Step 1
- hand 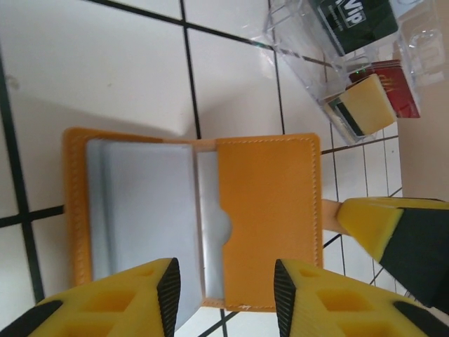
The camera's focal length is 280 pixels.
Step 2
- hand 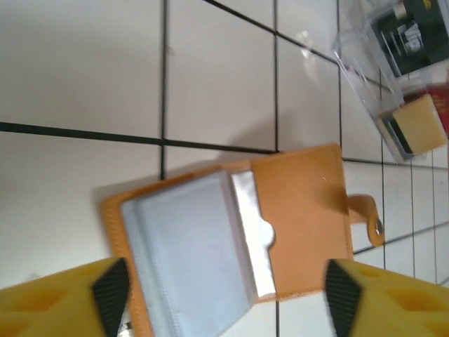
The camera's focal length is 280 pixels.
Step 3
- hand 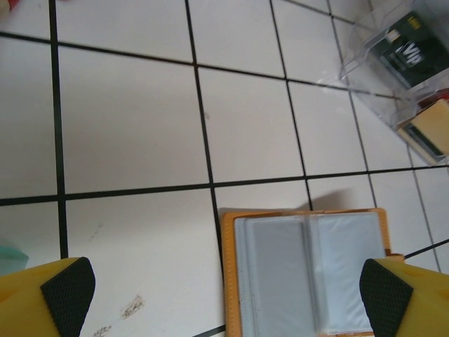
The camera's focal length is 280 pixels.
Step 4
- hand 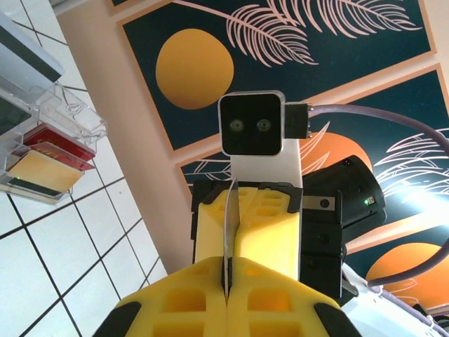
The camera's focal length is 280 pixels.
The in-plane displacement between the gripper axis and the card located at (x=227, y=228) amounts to 0.0 centimetres right and 0.9 centimetres up.
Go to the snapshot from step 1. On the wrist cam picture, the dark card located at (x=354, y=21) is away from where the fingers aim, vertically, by 8.2 centimetres up.
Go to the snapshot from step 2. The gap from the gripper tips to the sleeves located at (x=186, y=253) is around 7.0 centimetres.
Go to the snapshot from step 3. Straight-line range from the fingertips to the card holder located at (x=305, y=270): 15.3 centimetres.
